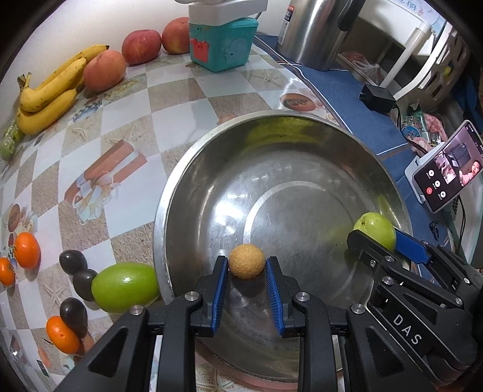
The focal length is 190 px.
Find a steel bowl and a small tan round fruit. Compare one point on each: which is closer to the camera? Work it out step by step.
Steel bowl: at (286, 183), depth ≈ 16.6 cm
Small tan round fruit: at (247, 259), depth ≈ 11.5 cm
Compare the depths: 11.5 < 16.6
Answer: small tan round fruit
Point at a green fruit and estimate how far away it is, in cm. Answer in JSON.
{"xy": [374, 225], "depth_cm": 12.4}
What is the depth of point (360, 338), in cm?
4.6
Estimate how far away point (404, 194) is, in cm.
19.6
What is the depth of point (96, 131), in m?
0.151
